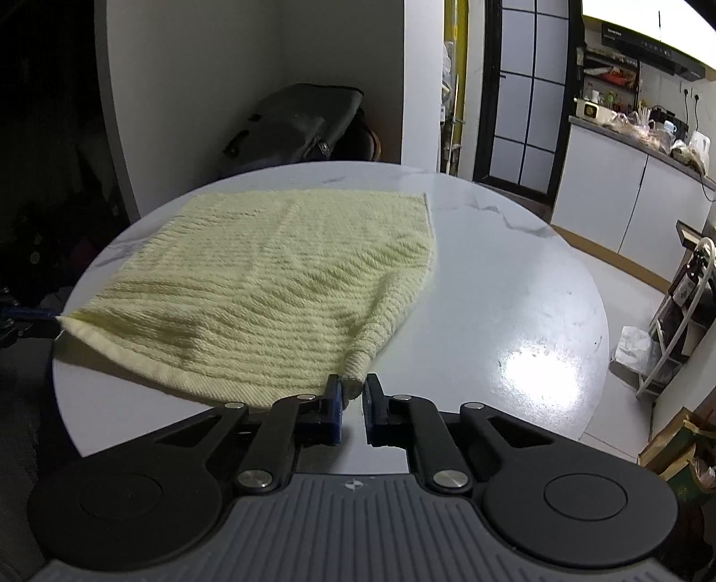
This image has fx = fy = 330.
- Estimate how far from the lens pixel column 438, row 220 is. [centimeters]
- 36.5 cm.
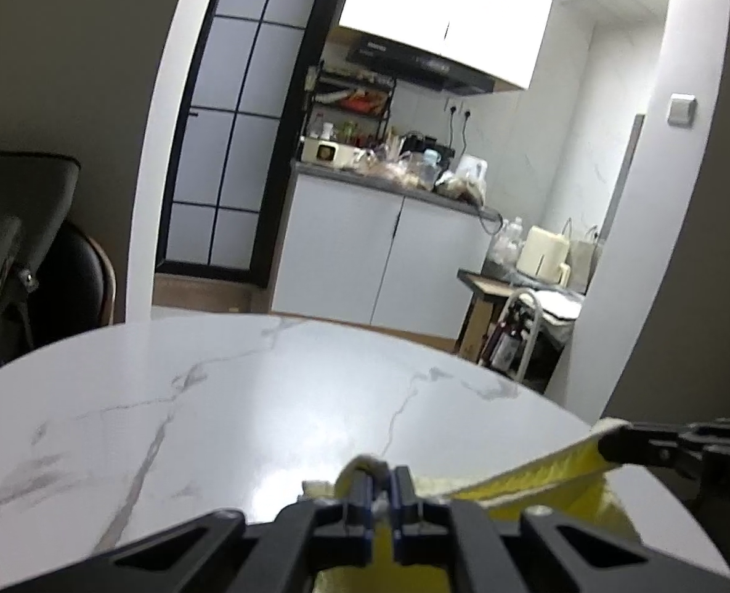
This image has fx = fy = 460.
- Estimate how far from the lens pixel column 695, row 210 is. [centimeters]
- 91.5 cm.
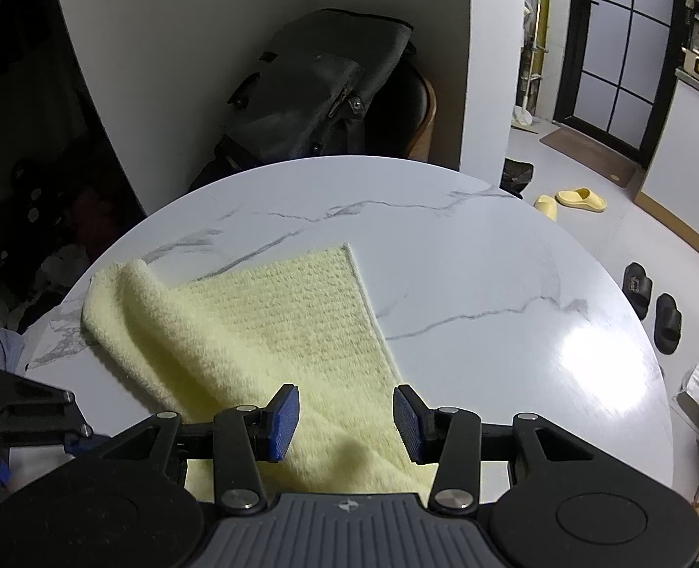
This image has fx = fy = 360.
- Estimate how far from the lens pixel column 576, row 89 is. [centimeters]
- 170.7 cm.
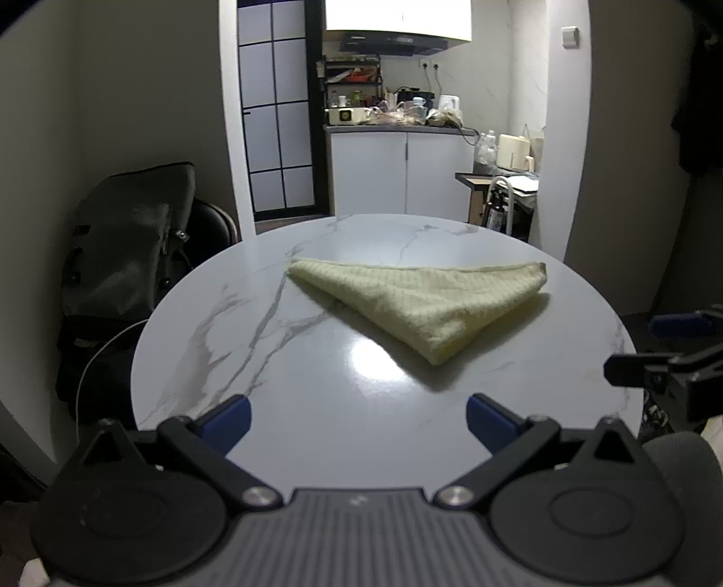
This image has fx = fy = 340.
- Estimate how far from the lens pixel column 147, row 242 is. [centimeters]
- 62.0 cm.
